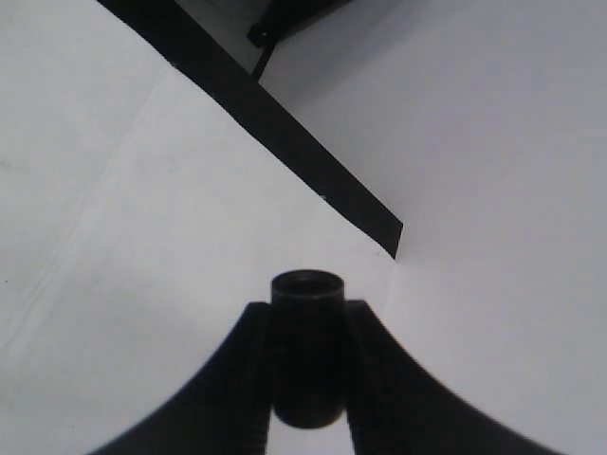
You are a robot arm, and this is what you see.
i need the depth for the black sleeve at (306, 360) About 4 inches.
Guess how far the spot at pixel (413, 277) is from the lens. About 24 inches.
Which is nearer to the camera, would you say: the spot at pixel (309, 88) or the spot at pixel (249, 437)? The spot at pixel (249, 437).
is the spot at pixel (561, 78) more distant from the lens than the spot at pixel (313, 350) Yes.
